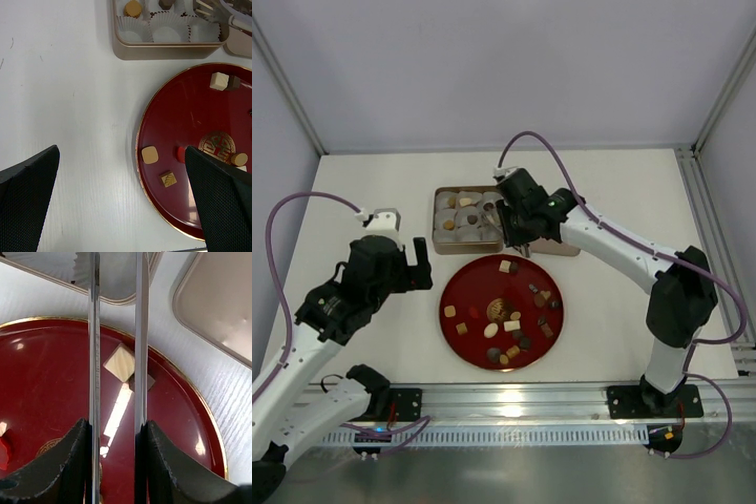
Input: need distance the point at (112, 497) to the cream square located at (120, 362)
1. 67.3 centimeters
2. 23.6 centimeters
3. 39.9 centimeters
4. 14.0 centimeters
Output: 4
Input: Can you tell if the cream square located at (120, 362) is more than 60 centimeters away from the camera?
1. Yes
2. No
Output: 2
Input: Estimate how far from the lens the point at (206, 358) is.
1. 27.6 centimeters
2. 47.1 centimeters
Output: 1
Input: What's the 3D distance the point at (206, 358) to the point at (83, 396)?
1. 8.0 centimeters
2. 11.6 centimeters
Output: 2
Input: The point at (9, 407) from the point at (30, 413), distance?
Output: 2.1 centimeters
